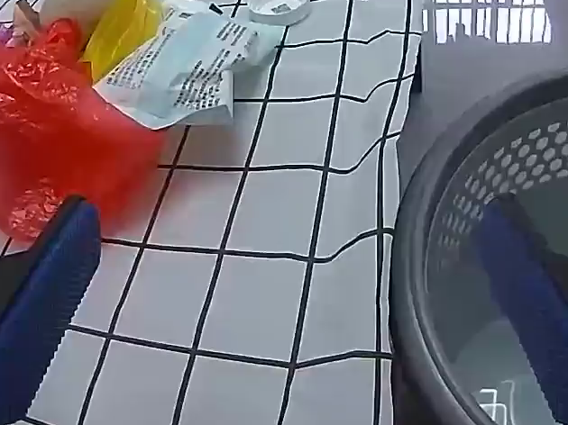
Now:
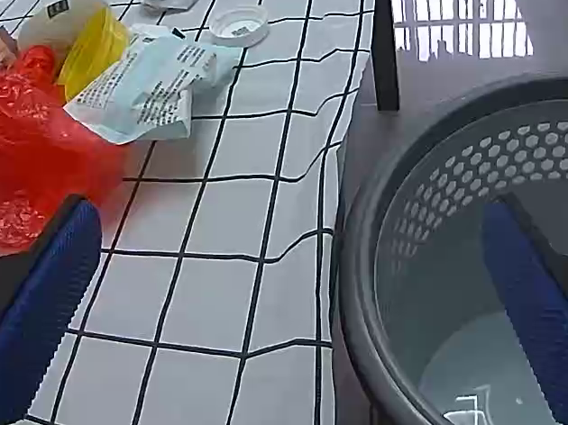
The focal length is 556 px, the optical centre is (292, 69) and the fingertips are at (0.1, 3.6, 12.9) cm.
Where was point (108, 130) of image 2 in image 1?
[143, 113]
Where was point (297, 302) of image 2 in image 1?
[355, 309]
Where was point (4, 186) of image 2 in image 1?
[27, 173]
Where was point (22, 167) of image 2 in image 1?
[47, 152]
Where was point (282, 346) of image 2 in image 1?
[338, 357]
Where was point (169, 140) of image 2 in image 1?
[209, 125]
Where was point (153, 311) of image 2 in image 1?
[191, 313]
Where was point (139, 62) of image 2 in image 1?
[176, 39]
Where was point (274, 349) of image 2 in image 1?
[329, 361]
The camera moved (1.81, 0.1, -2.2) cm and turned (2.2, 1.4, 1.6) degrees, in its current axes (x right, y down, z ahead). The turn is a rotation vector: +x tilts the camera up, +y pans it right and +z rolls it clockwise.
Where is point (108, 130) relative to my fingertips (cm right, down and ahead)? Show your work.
Same point in image 1: (143, 113)
Lens distortion: too large to triangulate
Depth by eye ≈ 26.4 cm
Right of the camera ≈ -9.1 cm
Down from the camera ≈ 3.0 cm
Offset = (right, down, depth) − fingertips = (-9.1, 3.0, 26.4) − (0.1, 3.6, 12.9) = (-9.2, -0.6, 13.5) cm
Between the fingers? no
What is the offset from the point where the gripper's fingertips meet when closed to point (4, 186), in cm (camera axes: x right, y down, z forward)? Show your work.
Same point in image 1: (27, 173)
Lens distortion: too large to triangulate
Depth by eye ≈ 23.3 cm
Right of the camera ≈ -13.5 cm
Down from the camera ≈ 5.5 cm
Offset = (right, down, depth) − fingertips = (-13.5, 5.5, 23.3) − (0.1, 3.6, 12.9) = (-13.6, 1.9, 10.4) cm
Between the fingers? no
